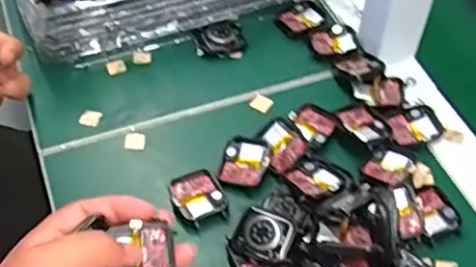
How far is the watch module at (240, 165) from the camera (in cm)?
46.1
